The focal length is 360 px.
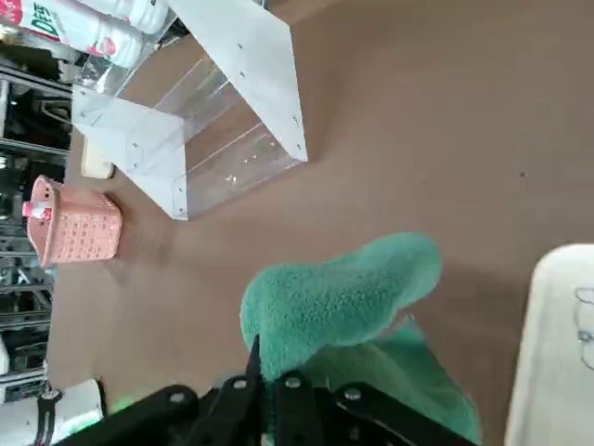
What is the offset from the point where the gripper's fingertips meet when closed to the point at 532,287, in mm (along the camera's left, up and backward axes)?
(-211, 0, -152)

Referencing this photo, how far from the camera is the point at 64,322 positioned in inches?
52.17

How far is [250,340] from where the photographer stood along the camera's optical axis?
0.461ft

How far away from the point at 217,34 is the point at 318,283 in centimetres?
41.7

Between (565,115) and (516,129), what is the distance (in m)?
0.04

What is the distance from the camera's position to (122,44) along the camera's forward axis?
0.48m

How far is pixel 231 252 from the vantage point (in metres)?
0.64

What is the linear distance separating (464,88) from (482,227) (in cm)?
14.7

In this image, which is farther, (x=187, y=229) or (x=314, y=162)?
(x=187, y=229)

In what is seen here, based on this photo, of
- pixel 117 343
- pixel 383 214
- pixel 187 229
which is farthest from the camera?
pixel 117 343

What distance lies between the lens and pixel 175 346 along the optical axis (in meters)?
0.75

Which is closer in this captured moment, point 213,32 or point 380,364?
point 380,364

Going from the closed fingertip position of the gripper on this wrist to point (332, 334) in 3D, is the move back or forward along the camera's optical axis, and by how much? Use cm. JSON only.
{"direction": "back", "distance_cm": 2.6}

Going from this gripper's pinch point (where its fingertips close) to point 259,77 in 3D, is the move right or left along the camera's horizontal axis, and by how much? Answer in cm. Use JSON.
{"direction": "left", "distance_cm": 4.4}

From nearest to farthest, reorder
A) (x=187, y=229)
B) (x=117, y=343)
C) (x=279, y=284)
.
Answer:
(x=279, y=284), (x=187, y=229), (x=117, y=343)

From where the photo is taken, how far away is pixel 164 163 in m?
0.74

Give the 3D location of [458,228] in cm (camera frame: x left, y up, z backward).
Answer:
(-16.5, -0.4, -36.8)

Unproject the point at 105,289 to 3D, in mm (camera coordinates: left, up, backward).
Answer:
(569, -191, -1054)

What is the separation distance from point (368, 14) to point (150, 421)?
0.52 meters

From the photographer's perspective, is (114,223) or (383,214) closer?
(383,214)

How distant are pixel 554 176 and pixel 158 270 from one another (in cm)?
76.4

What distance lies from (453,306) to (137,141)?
631mm

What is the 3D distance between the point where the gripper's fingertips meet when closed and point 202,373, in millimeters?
588

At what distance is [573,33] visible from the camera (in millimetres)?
314

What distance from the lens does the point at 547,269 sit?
30.4 centimetres

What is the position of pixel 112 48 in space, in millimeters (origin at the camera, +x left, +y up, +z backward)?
(252, 239, -484)

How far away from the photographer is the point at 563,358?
298 mm
